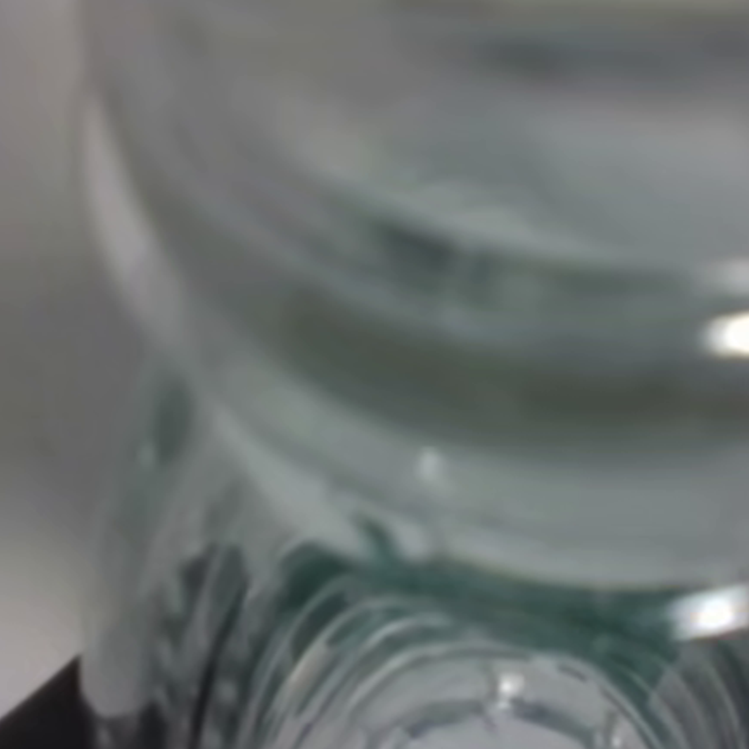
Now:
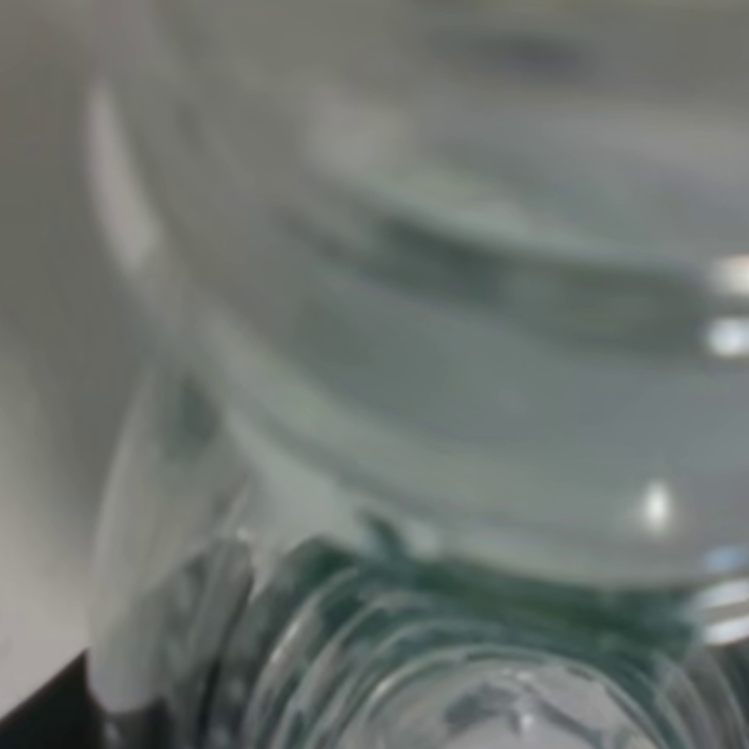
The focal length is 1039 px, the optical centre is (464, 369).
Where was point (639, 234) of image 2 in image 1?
[567, 171]
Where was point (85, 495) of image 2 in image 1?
[129, 513]
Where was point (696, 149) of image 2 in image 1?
[600, 82]
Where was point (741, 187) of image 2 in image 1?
[652, 103]
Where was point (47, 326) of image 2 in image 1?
[68, 382]
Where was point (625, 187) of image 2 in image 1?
[543, 135]
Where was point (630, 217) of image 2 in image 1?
[555, 159]
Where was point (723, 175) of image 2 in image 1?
[632, 97]
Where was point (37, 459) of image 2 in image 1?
[80, 490]
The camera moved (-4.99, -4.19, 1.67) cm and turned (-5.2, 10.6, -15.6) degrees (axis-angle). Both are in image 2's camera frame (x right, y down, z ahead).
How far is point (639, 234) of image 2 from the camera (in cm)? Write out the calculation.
Match in image 1: (567, 171)
Lens distortion: small
With the camera's turn undone = (567, 171) rotated by (5.2, -10.6, 15.6) degrees = (440, 83)
Parallax in x = 440 - 639 = -199 px
Pixels from centre = 440 - 464 = -24 px
Depth = (focal length * move right - pixels from centre * move ahead) / parallax = (1039 * (-4.99) - (-24) * 1.67) / (-199) = (-5184.61 - (-40.08)) / (-199) = -5144.53 / (-199) = 25.9 cm
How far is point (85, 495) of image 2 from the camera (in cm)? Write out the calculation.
Match in image 1: (129, 513)
Lens distortion: small
With the camera's turn undone = (129, 513) rotated by (5.2, -10.6, 15.6) degrees = (-111, 297)
Parallax in y = 297 - 495 = -198 px
Pixels from centre = 297 - 369 = -72 px
Depth = (focal length * move down - pixels from centre * move ahead) / parallax = (1039 * (-4.19) - (-72) * 1.67) / (-198) = (-4353.41 - (-120.24)) / (-198) = -4233.17 / (-198) = 21.4 cm
